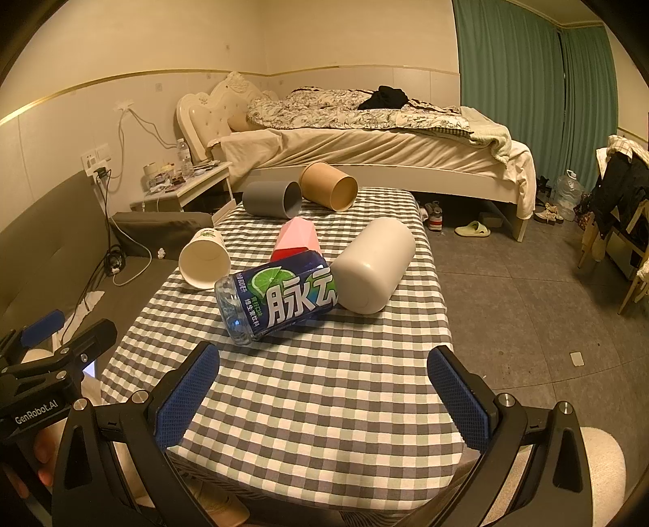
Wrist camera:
If this photo were flipped left to right, would the brown cup at 328,184 appear to the left or right of the white paper cup at 205,260?
left
If the camera focused exactly on the brown cup at 328,184, would the pink faceted cup at 296,237 be blurred because it lies behind the focus or in front of the focus?
in front of the focus
Sliding the white paper cup at 205,260 straight sideways out of the frame, which way is the longer trip, right or left?
right
